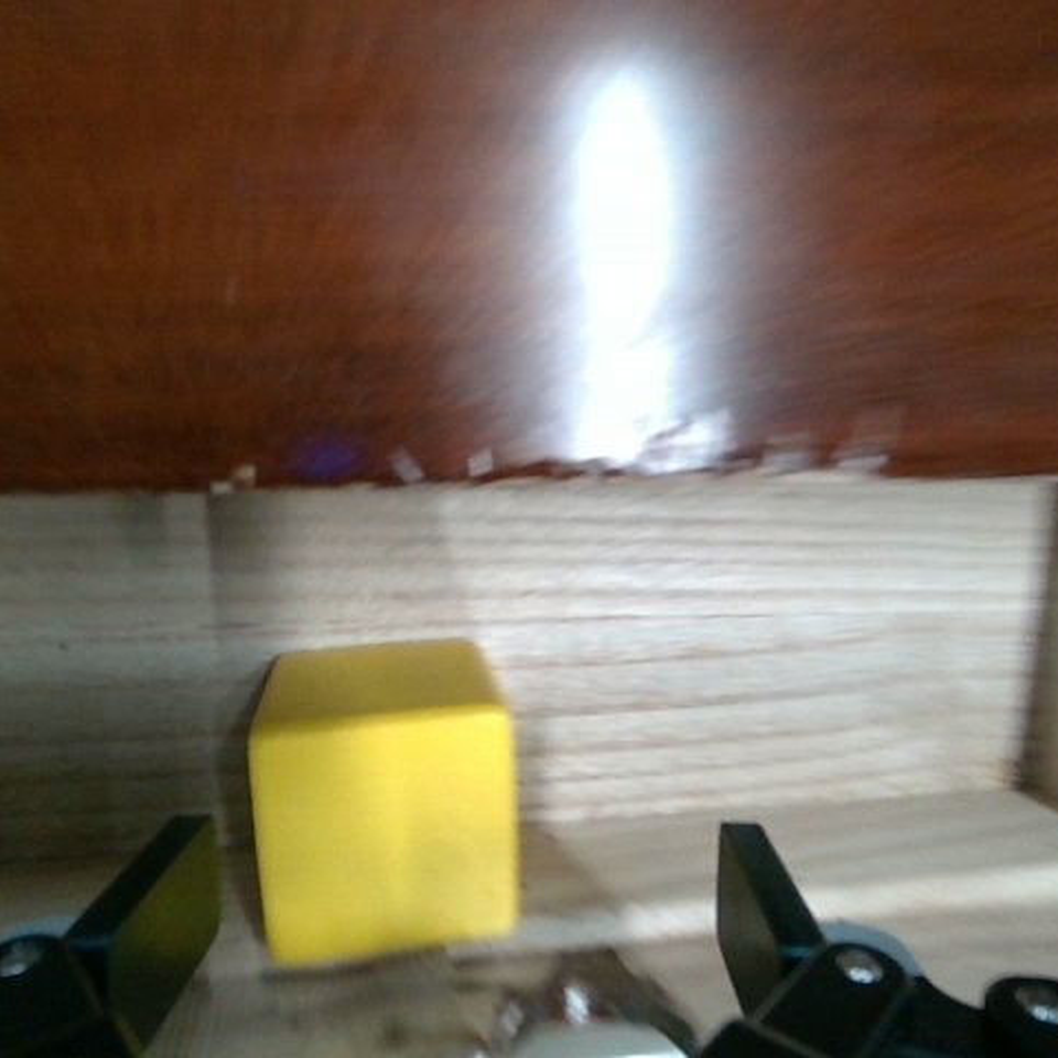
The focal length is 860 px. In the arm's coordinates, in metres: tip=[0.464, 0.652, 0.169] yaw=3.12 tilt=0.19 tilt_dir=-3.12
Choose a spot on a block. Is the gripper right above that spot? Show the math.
Block: at (386, 794)
Going straight down, the gripper lands at: (472, 828)
Offset right in the image ~ -0.016 m
Offset up in the image ~ 0.010 m
Image right, in the arm's axes = (cos(yaw), sin(yaw)) = (cos(3.12), sin(3.12)) = (-1.000, 0.022)
Image up, in the arm's axes = (-sin(yaw), cos(yaw)) = (-0.022, -1.000)
Move = offset right * image right + offset up * image up = -0.016 * (-1.000, 0.022) + 0.010 * (-0.022, -1.000) = (0.016, -0.010) m
Goal = tip + move = (0.464, 0.652) + (0.016, -0.010) = (0.480, 0.642) m
Length of the move = sqrt(0.016**2 + (-0.010)**2) = 0.019 m
Lined up (within 0.02 m)? 0.019 < 0.02, so yes
